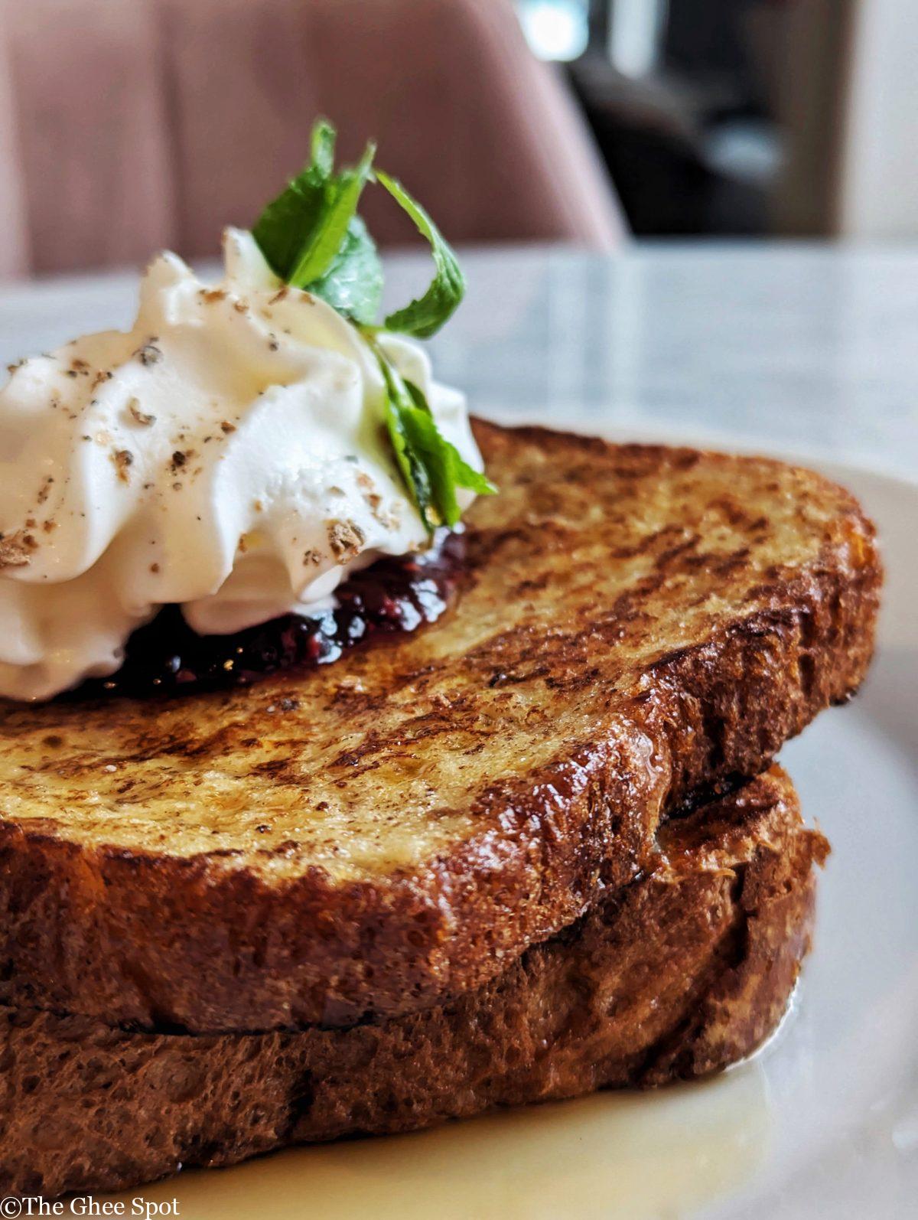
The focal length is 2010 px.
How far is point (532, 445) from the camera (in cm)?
29.0
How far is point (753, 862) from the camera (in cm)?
21.4
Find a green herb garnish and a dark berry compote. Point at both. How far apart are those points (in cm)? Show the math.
Green herb garnish: at (355, 288), depth ≈ 24.6 cm
Dark berry compote: at (289, 632), depth ≈ 22.8 cm
Offset in the image plane ≈ 4.2 cm
Depth offset = 24.6 - 22.8 = 1.8 cm
Distance = √(offset in the image plane² + depth offset²) = √(4.2² + 1.8²) = 4.6 cm
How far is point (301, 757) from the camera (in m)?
0.21
